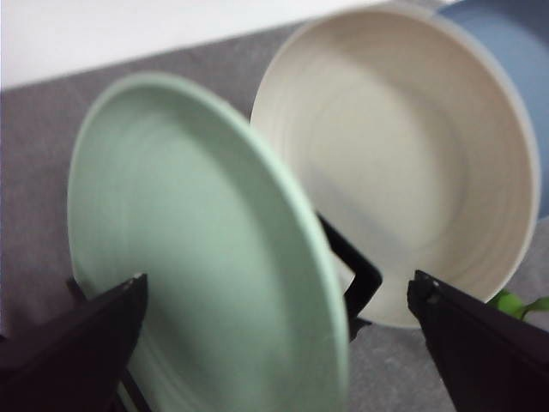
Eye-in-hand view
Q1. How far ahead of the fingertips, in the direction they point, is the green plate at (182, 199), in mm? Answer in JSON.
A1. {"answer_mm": 77}

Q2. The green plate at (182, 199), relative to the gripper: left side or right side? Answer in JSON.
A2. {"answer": "left"}

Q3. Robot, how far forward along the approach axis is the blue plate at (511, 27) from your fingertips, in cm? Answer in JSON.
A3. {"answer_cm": 24.5}

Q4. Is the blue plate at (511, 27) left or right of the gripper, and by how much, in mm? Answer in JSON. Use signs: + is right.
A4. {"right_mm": 194}

